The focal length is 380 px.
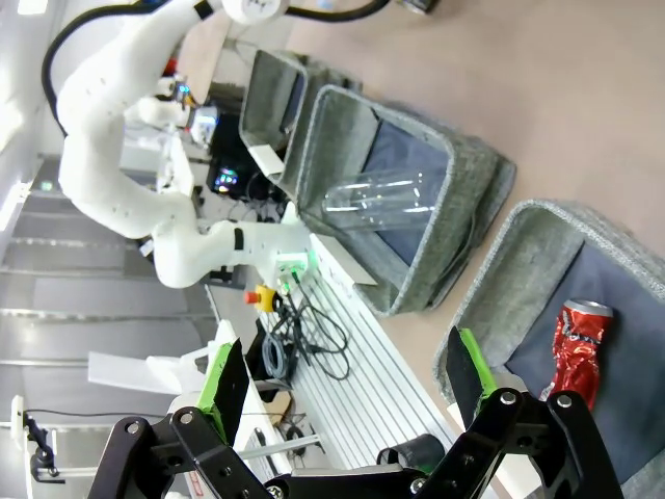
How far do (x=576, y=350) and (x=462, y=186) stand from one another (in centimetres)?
19.2

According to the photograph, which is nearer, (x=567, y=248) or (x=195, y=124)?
(x=567, y=248)

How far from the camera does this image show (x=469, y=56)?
1.440ft

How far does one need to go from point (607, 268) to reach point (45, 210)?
4.687m

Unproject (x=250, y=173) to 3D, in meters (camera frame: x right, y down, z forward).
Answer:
(-0.543, -0.549, 2.445)

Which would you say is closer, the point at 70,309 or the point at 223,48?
the point at 223,48

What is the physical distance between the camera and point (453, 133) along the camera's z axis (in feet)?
1.412

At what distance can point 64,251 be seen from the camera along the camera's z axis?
10.507ft

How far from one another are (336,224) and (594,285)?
412 mm

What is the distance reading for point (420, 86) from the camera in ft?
1.683

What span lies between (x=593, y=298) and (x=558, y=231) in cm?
7.8

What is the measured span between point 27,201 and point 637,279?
4874mm

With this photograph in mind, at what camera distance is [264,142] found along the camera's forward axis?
0.826 metres

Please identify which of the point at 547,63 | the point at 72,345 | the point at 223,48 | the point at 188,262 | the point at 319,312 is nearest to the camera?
the point at 547,63

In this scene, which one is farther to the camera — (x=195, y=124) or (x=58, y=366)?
(x=58, y=366)

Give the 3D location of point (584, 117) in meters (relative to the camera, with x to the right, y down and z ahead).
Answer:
(0.262, -0.144, 0.316)

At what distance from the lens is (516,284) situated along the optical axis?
1.137ft

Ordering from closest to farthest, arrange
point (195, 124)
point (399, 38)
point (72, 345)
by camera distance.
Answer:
point (399, 38), point (195, 124), point (72, 345)

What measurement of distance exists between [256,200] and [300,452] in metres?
1.887

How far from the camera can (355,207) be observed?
614 mm

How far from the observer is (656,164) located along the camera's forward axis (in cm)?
25.4

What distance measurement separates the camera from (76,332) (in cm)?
270.7

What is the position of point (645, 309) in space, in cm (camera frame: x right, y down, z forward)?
(28.6, 4.9, 26.1)
